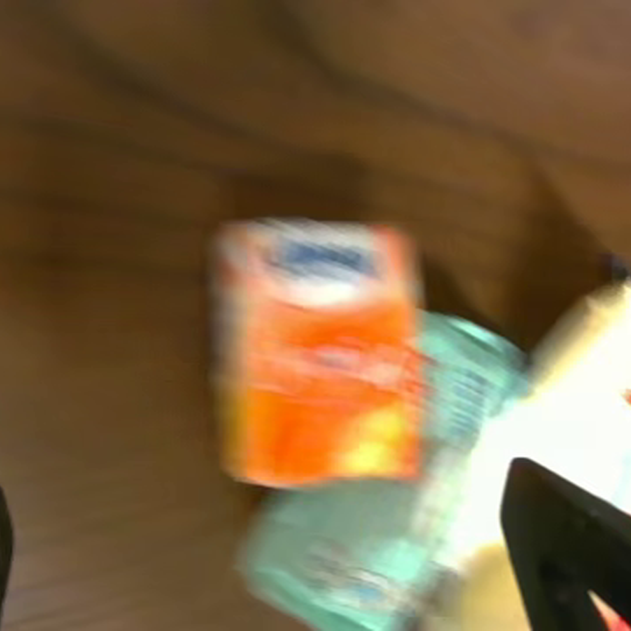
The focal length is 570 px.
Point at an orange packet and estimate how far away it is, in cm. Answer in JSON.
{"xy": [319, 368], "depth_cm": 16.9}
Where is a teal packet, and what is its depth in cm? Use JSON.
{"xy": [346, 540], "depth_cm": 19.3}
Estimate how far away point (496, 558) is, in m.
0.216
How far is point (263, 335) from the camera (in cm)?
16.8
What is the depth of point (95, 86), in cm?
17.2
